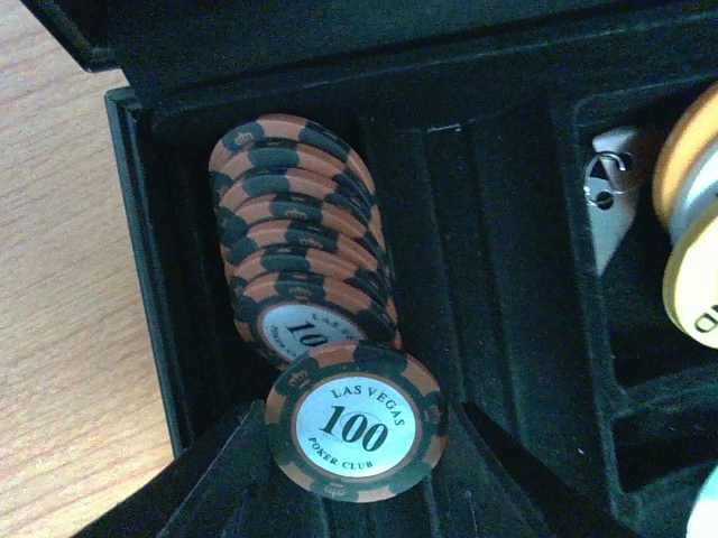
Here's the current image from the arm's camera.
The actual distance between the spot at pixel (653, 401) and the spot at pixel (601, 76) is close to 76 millimeters.
The z-distance from the camera to the spot at pixel (641, 448) is 114 millimeters.
The distance separating the spot at pixel (606, 80) and the spot at pixel (247, 369) is roughly 107 millimeters.
Between the spot at pixel (148, 233) and the spot at pixel (641, 448), the distance is 131 millimeters.
